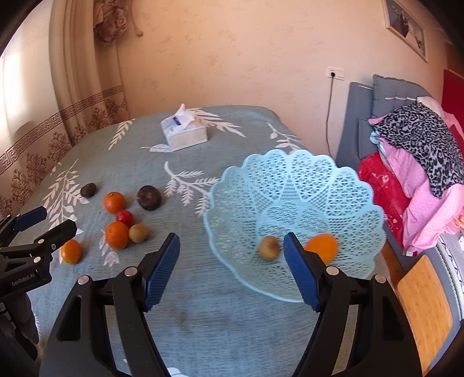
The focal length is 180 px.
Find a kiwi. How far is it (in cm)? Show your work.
Position in the image: (269, 247)
Opposite edges: (269, 235), (269, 260)
Span in the image = 260 − 235 = 25 px
Actual span ≈ 2.8 cm
Distance = focal length × actual span / span in the image = 180 × 2.8 / 25 = 20.2 cm
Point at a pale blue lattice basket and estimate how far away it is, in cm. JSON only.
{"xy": [293, 186], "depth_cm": 26.3}
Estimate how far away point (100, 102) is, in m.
0.63
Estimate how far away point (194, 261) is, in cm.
20.0
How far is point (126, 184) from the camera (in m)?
0.32
